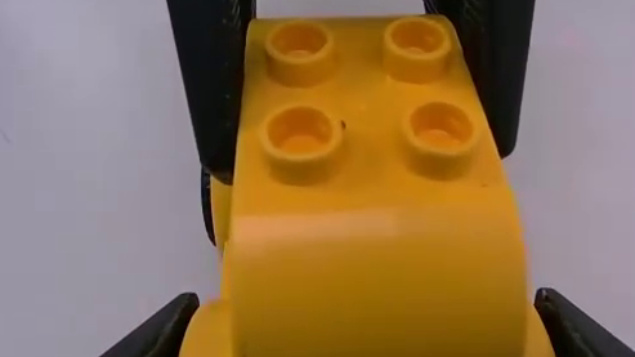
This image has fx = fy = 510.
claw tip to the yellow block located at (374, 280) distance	4.2 cm
